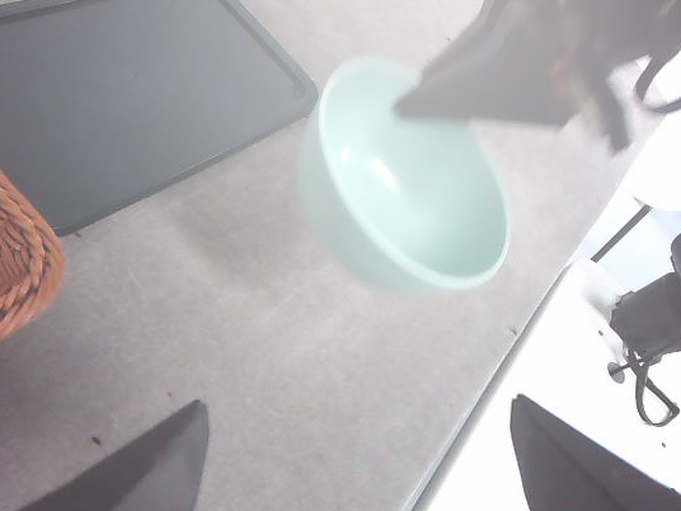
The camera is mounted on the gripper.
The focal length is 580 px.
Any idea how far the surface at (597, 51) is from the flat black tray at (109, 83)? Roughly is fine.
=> roughly 31 centimetres
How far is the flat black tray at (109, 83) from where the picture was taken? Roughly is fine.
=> roughly 41 centimetres
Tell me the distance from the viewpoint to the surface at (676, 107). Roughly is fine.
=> roughly 32 centimetres
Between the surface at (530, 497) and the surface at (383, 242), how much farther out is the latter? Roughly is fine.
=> roughly 15 centimetres
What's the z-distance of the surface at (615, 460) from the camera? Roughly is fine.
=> roughly 9 centimetres
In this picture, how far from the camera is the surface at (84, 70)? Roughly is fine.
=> roughly 41 centimetres
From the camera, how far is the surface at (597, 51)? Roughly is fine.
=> roughly 27 centimetres
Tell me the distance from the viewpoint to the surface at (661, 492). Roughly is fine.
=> roughly 8 centimetres
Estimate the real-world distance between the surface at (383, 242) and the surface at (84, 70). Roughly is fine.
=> roughly 27 centimetres
